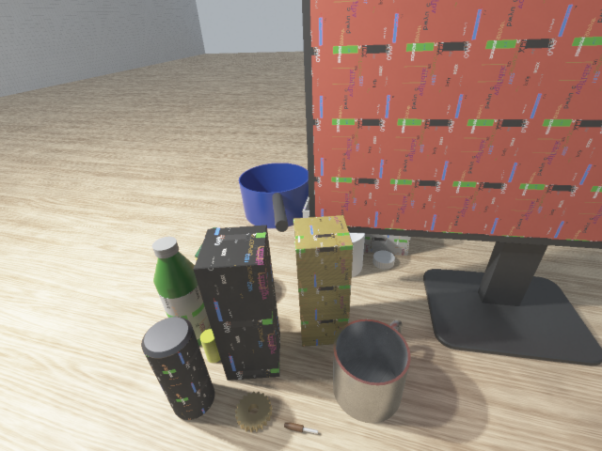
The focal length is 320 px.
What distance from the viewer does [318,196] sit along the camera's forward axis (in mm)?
452

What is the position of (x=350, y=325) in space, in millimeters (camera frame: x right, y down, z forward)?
(63, 128, 407)

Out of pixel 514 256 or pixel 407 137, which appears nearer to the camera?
pixel 407 137

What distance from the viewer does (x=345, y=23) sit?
0.33 m

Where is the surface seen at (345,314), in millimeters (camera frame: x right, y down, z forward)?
(62, 123, 441)

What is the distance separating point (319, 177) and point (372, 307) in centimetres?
24.4

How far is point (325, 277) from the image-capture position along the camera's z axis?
1.317 feet

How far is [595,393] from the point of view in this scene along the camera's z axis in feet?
1.31

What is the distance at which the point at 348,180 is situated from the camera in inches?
16.94

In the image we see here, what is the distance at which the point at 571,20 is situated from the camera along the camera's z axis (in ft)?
0.98

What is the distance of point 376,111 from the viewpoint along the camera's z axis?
1.231 ft

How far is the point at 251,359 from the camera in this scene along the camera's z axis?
0.41 metres

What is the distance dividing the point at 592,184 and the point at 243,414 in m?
0.50

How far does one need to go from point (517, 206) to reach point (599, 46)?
0.588ft

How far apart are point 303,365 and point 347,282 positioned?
14.3cm

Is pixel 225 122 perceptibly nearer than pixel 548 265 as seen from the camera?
No

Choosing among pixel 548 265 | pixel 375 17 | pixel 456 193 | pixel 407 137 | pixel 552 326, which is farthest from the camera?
pixel 548 265
